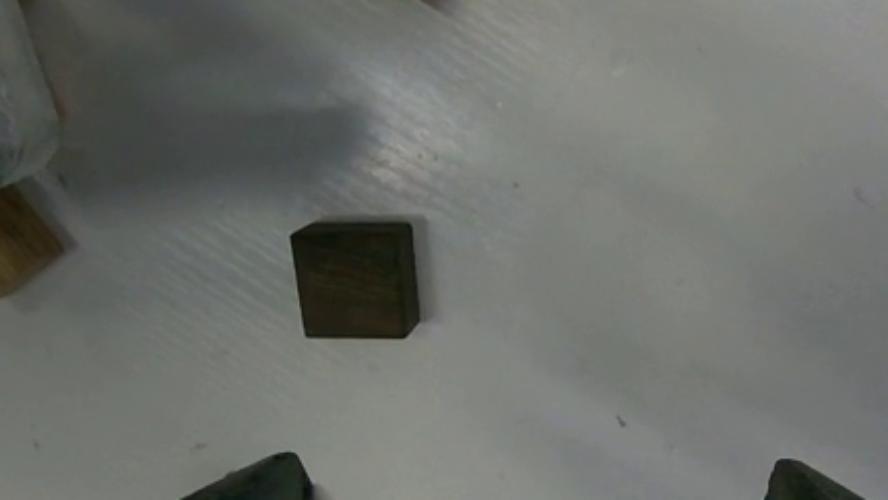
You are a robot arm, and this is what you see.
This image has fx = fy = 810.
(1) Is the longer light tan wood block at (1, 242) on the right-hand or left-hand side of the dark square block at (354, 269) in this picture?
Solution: left
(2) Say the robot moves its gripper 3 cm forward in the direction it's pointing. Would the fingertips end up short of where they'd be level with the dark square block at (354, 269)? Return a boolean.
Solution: True
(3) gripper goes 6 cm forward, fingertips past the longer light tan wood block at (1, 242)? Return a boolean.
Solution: False
